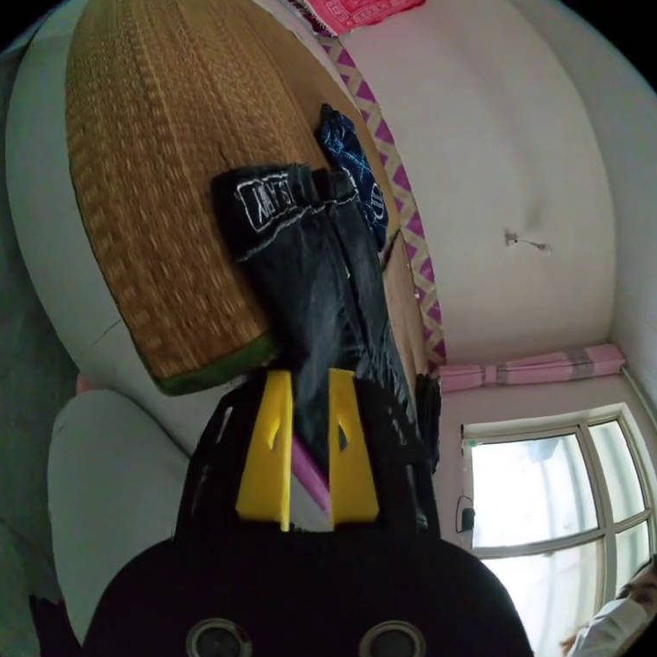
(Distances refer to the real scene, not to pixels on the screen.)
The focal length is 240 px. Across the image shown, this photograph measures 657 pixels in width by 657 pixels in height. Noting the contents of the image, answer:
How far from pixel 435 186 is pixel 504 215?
0.639 metres

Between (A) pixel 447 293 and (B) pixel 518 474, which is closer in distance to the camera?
(B) pixel 518 474

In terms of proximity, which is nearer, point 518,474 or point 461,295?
point 518,474

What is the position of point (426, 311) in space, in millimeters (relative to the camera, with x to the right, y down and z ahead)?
(970, -186, 2354)

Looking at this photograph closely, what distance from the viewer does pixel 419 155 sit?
1.717 meters

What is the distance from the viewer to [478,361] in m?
2.400

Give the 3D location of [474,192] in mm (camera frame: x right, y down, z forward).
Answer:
(1209, -1173, 1714)

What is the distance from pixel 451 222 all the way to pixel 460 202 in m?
0.201

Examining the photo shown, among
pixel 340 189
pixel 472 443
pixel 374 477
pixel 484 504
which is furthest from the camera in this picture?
pixel 472 443

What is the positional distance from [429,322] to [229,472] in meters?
2.566

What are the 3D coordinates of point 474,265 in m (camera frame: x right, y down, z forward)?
(1.323, -0.606, 2.004)

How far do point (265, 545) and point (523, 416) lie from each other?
8.194ft

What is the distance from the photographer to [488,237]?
1.846 metres

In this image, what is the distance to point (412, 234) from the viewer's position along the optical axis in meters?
2.054

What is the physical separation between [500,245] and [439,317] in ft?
3.004

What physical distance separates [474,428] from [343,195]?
2.239 m

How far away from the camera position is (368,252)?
0.398m

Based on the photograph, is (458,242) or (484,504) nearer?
(484,504)

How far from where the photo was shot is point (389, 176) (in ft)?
6.103

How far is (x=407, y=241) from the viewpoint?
2090 millimetres

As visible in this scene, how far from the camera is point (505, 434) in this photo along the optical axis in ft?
5.632

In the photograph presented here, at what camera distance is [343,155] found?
39.0 centimetres

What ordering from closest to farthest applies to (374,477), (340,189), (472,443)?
(374,477)
(340,189)
(472,443)
